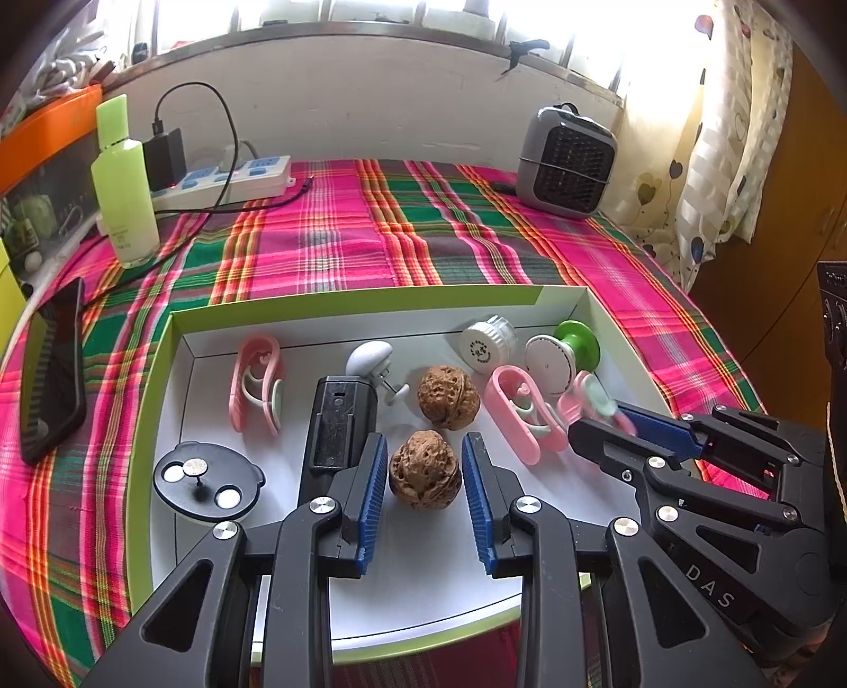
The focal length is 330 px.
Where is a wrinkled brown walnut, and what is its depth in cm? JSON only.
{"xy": [424, 476], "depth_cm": 10.5}
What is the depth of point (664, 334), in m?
0.238
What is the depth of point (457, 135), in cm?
45.6
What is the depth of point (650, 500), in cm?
8.2
